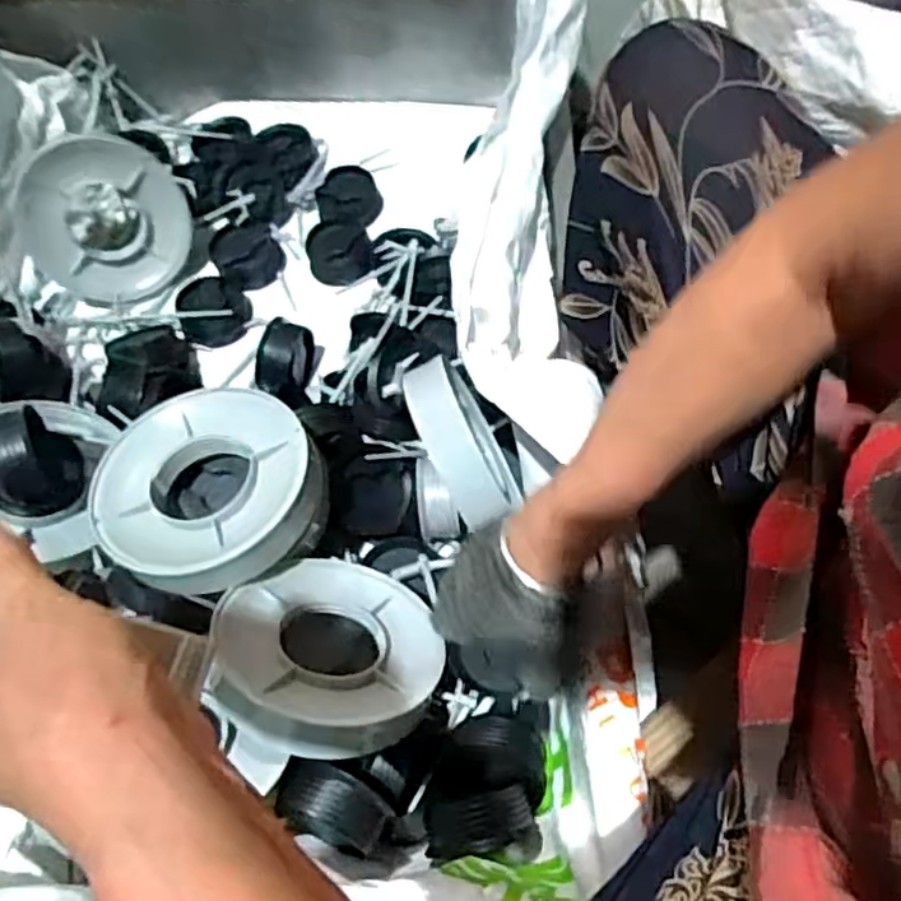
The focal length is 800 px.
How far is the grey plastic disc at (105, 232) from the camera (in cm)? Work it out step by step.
Edge pixels: (17, 221), (193, 221)
True span ≈ 17.7 cm
Span in pixels = 193 - 17 = 176 px
Distance = focal length * true span / span in pixels = 800 * 17.7 / 176 = 80.5 cm
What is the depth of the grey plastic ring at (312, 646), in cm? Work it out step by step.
Edge pixels: (210, 658), (446, 658)
True span ≈ 16.3 cm
Span in pixels = 446 - 210 = 236 px
Distance = focal length * true span / span in pixels = 800 * 16.3 / 236 = 55.3 cm
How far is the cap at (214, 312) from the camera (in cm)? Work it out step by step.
Edge pixels: (175, 312), (252, 312)
True span ≈ 8.0 cm
Span in pixels = 252 - 175 = 77 px
Distance = focal length * true span / span in pixels = 800 * 8.0 / 77 = 83.1 cm
